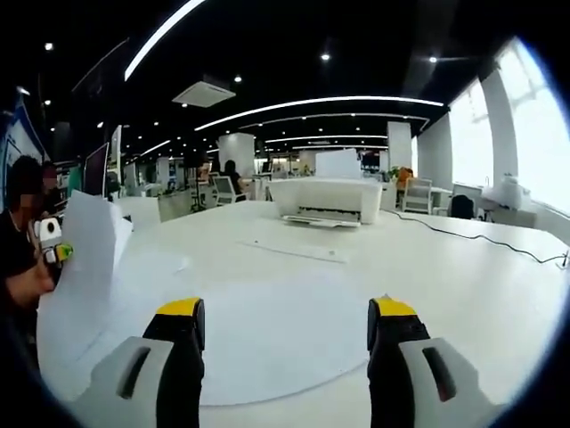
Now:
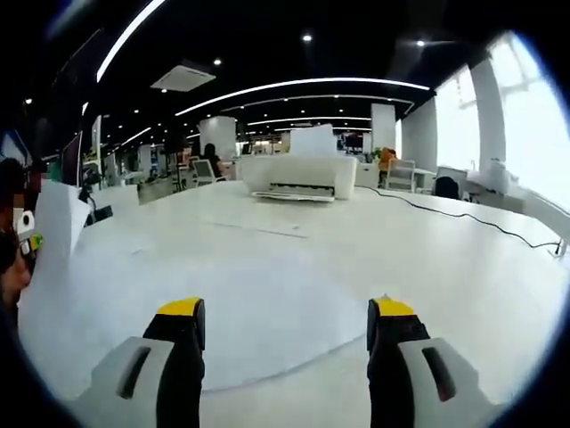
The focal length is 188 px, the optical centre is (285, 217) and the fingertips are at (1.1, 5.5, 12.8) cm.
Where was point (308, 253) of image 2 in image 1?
[332, 276]
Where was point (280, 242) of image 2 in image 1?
[306, 265]
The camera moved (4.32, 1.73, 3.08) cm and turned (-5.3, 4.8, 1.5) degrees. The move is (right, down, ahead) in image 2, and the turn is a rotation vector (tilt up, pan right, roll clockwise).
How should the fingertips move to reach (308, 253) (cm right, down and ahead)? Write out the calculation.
In image 1: (332, 276)
Lens distortion: too large to triangulate
Depth: about 29.2 cm
Right of the camera: about 3.7 cm
Down from the camera: about 5.8 cm
From the fingertips = (right, down, depth) - fingertips = (3.7, 5.8, 29.2) - (1.1, 5.5, 12.8) = (2.6, 0.3, 16.4) cm
Between the fingers? no
